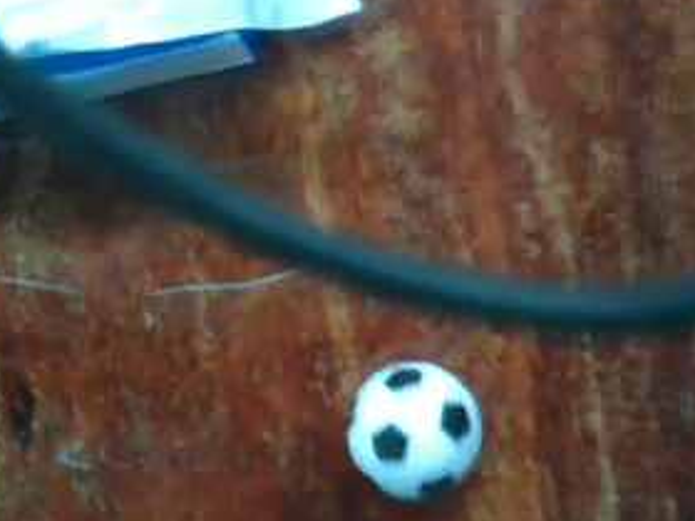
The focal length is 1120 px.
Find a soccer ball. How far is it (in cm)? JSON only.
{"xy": [418, 415], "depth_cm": 29.9}
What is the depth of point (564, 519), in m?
0.32
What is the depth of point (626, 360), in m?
0.32
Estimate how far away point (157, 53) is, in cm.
27.5
